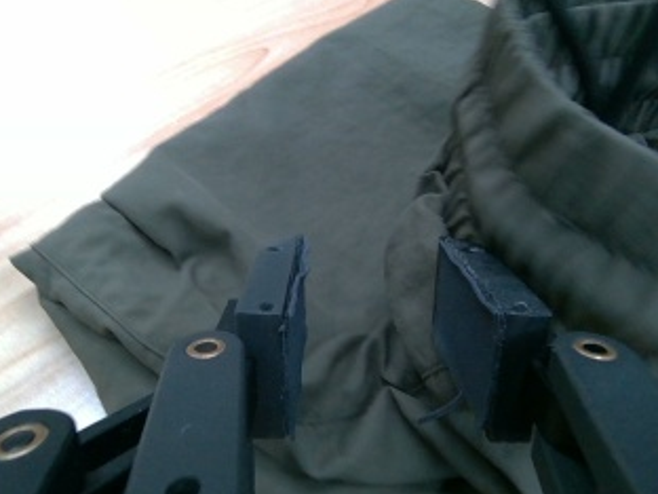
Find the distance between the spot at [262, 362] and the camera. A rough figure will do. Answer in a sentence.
From the viewpoint of this photo, the spot at [262, 362] is 7 centimetres away.
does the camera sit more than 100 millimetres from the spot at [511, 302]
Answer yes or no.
No
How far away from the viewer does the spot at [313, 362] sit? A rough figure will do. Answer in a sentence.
The z-distance from the camera to the spot at [313, 362] is 14 centimetres.
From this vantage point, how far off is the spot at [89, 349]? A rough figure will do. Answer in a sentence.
From where the picture was taken, the spot at [89, 349] is about 15 centimetres away.
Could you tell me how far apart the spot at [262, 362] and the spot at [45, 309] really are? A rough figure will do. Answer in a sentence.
The distance separating the spot at [262, 362] and the spot at [45, 309] is roughly 12 centimetres.
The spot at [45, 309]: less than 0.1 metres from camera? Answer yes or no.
No
